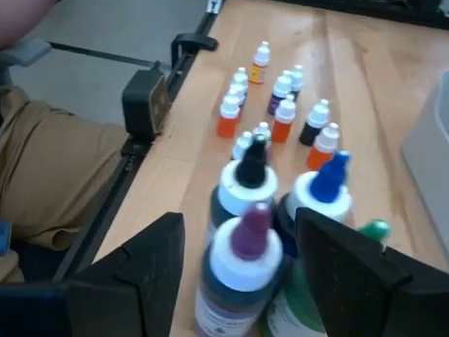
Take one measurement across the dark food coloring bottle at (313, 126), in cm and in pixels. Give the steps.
Actual span ≈ 4.6 cm
Edge pixels: (305, 144), (327, 100)
Apparent span = √((327 − 305)² + (144 − 100)²) = 49 px
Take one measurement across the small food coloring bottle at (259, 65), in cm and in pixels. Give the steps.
Actual span ≈ 4.9 cm
Edge pixels: (255, 83), (266, 41)
Apparent span = √((266 − 255)² + (83 − 41)²) = 43 px
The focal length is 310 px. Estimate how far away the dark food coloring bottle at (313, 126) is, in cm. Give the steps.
Depth = focal length × actual span / apparent span = 310 × 4.6 / 49 = 29.1 cm
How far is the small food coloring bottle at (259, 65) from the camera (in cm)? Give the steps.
Depth = focal length × actual span / apparent span = 310 × 4.9 / 43 = 35.3 cm
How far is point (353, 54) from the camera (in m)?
0.463
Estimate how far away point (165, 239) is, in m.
0.079
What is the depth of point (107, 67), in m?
1.812
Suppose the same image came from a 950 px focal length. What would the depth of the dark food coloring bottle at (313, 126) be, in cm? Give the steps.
Depth = focal length × actual span / apparent span = 950 × 4.6 / 49 = 89.2 cm
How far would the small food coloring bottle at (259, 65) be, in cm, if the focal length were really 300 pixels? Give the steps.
Depth = focal length × actual span / apparent span = 300 × 4.9 / 43 = 34.2 cm
